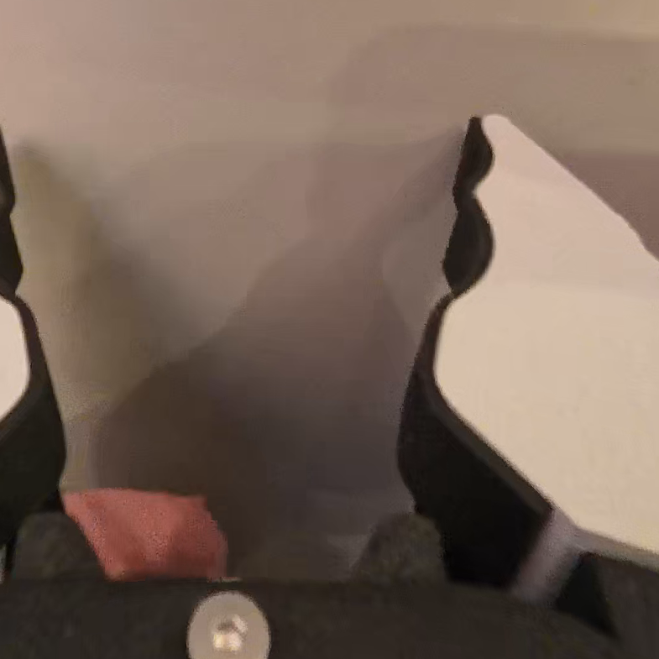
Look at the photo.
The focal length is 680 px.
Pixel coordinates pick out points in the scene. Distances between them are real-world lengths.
dist the point at x=363, y=94 to the point at x=237, y=60	2.8 cm
the point at x=583, y=208 → the point at x=547, y=33 length	5.9 cm
the point at x=360, y=415 depth estimate	14.5 cm
depth reading for the point at x=363, y=94	13.8 cm
depth reading for the point at x=583, y=208	10.3 cm
the point at x=96, y=451 vs the point at x=10, y=435 depth delta	7.3 cm
